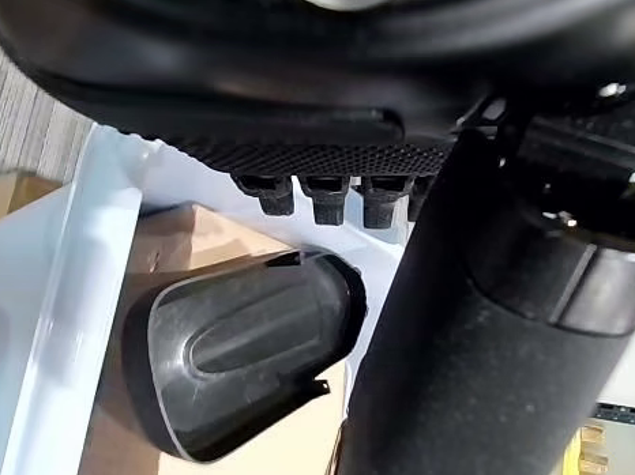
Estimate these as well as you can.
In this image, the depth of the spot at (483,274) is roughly 6 cm.
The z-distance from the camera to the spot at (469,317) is 6 cm.
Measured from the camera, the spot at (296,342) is 39 cm away.
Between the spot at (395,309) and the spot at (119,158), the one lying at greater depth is the spot at (119,158).
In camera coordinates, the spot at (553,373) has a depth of 6 cm.
